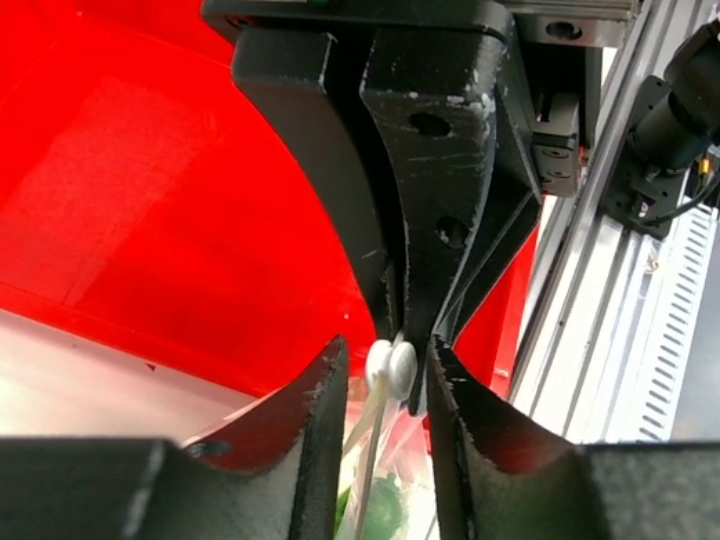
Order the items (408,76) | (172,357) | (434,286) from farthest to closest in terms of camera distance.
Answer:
(172,357) → (434,286) → (408,76)

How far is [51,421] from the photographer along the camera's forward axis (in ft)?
1.17

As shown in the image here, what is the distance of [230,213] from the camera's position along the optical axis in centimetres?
43.2

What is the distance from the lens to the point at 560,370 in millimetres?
420

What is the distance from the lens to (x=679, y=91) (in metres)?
0.44

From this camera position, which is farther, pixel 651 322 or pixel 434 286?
pixel 651 322

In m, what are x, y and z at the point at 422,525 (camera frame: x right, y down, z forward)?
(0.042, 0.174, 0.359)

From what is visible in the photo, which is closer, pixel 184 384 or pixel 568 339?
pixel 184 384

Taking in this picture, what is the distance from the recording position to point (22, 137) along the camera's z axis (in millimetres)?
432

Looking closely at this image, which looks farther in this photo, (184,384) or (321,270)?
(321,270)

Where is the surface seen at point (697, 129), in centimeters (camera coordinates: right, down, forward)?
(29.5, -12.3, 45.5)

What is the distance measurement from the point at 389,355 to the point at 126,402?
281 mm

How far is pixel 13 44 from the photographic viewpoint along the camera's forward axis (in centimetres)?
43.7

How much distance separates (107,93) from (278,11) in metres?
0.42

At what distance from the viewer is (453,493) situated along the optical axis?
0.09 metres

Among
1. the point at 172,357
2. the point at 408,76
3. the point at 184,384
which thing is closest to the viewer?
the point at 408,76

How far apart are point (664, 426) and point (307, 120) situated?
0.42 meters

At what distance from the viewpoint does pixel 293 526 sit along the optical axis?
6.8cm

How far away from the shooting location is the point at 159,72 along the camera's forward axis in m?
0.48

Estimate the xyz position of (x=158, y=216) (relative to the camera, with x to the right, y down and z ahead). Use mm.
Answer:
(-154, -41, 423)

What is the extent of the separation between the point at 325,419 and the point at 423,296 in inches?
2.17

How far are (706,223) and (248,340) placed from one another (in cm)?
44.6

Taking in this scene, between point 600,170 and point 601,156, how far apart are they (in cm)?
1.8
